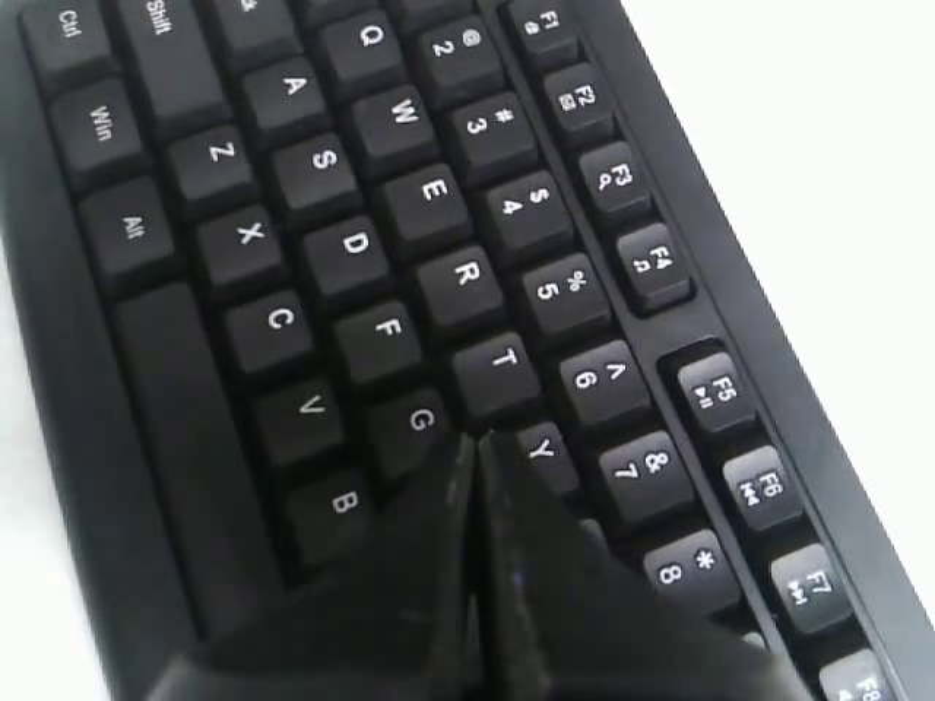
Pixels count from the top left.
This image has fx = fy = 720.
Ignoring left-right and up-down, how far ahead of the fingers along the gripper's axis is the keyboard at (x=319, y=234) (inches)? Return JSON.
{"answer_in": 1.6}

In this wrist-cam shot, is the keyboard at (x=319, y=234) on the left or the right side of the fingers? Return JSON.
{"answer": "left"}

